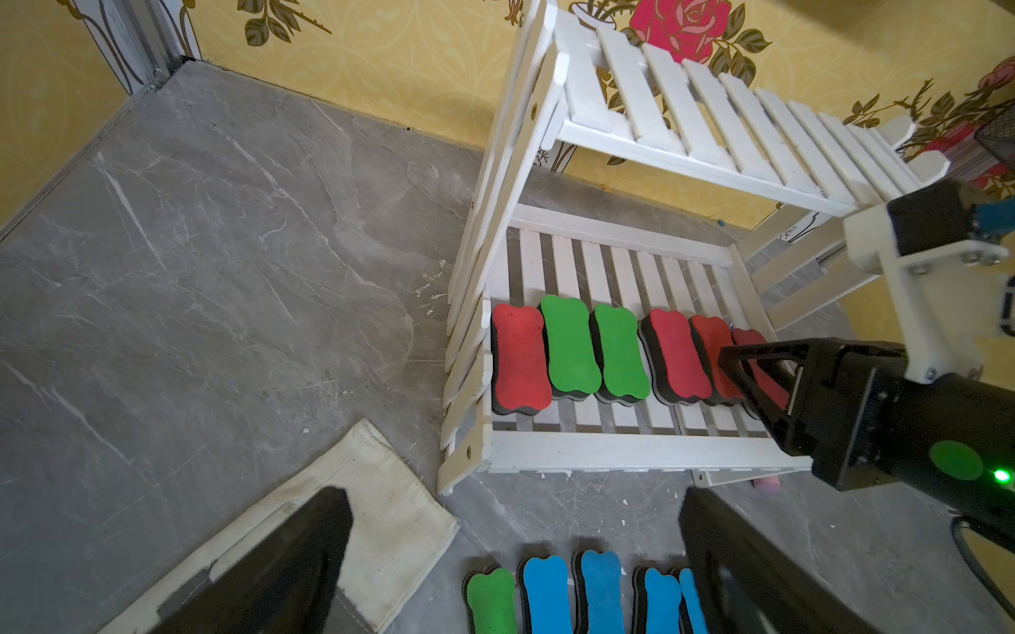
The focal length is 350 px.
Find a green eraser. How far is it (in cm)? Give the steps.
Position in the image: (576, 377)
Edge pixels: (562, 298), (579, 398)
Size in pixels = √((579 - 562)² + (398 - 298)²) = 101 px
Real size ≈ 7.1 cm
Depth = focal length × real size / size in pixels = 350 × 7.1 / 101 = 24.6 cm
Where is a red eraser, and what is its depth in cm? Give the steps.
Position in the image: (523, 392)
Edge pixels: (521, 307), (522, 412)
Size in pixels = √((522 - 521)² + (412 - 307)²) = 105 px
Real size ≈ 6.9 cm
Depth = focal length × real size / size in pixels = 350 × 6.9 / 105 = 23.0 cm
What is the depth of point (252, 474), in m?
0.283
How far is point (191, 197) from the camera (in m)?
0.379
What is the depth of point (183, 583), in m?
0.238
